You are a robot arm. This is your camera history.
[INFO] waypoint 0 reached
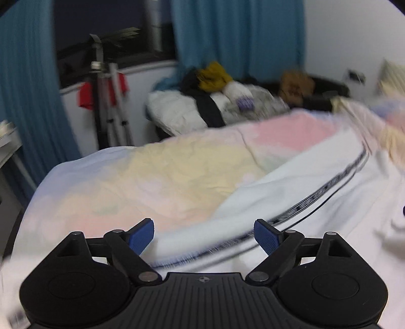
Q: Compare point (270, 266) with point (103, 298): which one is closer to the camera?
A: Point (103, 298).
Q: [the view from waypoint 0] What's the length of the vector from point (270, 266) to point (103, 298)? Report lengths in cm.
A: 6.2 centimetres.
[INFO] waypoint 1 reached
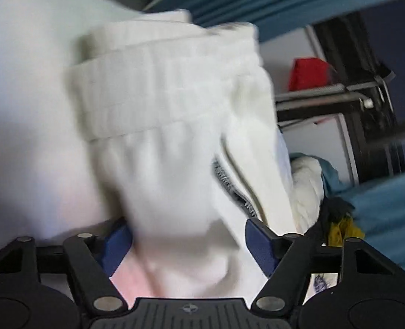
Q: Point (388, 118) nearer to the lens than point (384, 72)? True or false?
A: False.
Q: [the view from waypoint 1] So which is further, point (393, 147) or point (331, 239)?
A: Point (393, 147).
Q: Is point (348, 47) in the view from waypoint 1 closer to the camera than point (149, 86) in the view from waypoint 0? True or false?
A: False.
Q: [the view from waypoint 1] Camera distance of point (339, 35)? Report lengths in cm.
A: 142.8 centimetres.
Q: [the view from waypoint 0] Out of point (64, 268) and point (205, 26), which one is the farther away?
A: Point (205, 26).
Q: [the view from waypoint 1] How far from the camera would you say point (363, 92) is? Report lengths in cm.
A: 113.1 centimetres.
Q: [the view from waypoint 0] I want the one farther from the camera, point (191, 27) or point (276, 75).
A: Point (276, 75).
